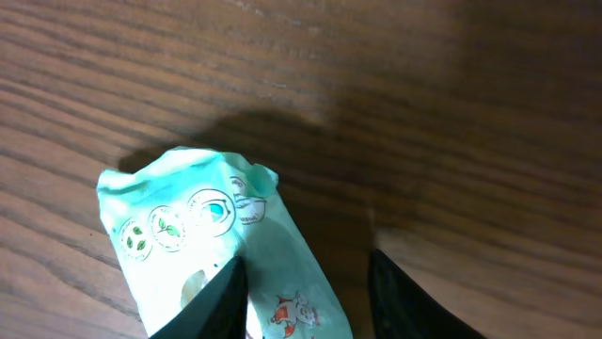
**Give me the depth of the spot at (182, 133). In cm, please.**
11.7 cm or so.

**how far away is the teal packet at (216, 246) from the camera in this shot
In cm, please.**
Close to 9.6 cm.

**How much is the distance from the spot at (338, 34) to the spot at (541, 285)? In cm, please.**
Around 11.6 cm, point to point.

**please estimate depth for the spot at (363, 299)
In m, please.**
I'd say 0.117 m.

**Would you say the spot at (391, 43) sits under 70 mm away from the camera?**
No

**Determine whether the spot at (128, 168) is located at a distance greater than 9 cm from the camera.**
Yes

